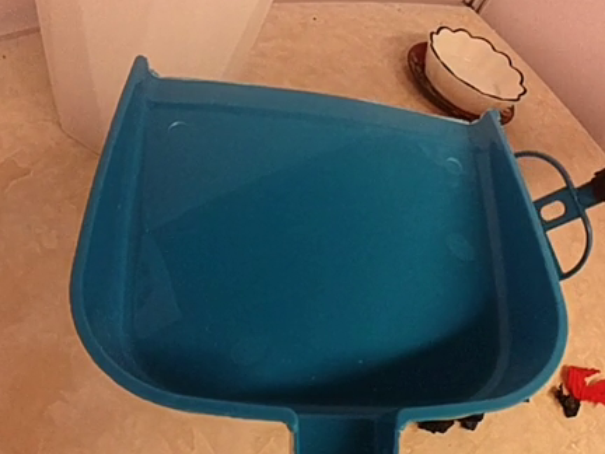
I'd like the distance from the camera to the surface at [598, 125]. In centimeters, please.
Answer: Its depth is about 73 cm.
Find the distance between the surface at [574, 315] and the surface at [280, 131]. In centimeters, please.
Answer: My estimate is 44 cm.
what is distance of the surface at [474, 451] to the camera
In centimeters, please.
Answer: The depth is 34 cm.
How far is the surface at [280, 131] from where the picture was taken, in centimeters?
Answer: That's 15 cm.
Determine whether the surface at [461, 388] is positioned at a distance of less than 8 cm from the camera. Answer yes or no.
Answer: No.
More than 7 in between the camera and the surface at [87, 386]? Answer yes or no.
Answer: Yes.
